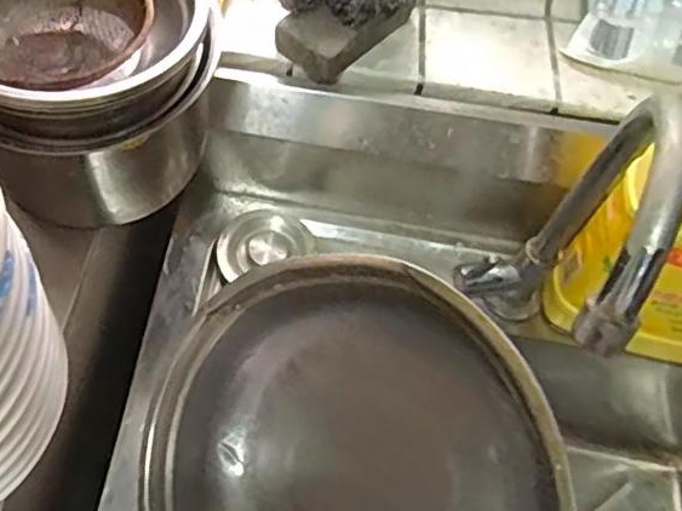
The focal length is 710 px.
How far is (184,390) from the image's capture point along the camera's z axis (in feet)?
1.387

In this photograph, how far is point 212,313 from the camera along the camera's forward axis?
0.414 m

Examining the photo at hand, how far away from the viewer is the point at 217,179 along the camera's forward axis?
62.6cm

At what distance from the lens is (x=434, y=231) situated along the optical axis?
64.5 cm

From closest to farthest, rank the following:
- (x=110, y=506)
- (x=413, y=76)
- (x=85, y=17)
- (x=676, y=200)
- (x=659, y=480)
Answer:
(x=676, y=200)
(x=85, y=17)
(x=110, y=506)
(x=413, y=76)
(x=659, y=480)

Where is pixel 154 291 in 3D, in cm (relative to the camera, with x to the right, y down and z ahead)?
(-15.8, 3.0, 58.1)

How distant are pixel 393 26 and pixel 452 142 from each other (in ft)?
0.339

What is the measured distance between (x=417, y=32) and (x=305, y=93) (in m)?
0.101

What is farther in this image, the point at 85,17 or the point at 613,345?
the point at 85,17

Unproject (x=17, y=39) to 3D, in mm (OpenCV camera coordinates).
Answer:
(-201, -134, 404)

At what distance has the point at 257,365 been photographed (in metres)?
0.435

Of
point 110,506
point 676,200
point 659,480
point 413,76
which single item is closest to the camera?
point 676,200

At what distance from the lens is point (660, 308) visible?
0.547 meters

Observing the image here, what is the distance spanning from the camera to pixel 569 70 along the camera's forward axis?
0.569m

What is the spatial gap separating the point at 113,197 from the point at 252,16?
0.216 m

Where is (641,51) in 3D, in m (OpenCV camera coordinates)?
(0.212, -0.151, 0.557)

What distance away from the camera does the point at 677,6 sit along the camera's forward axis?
55.2cm

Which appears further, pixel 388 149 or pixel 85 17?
pixel 388 149

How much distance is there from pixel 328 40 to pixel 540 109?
168 millimetres

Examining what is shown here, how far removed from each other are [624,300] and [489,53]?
10.98 inches

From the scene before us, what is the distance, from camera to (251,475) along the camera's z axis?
433 mm

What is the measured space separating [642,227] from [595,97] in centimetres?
24.5
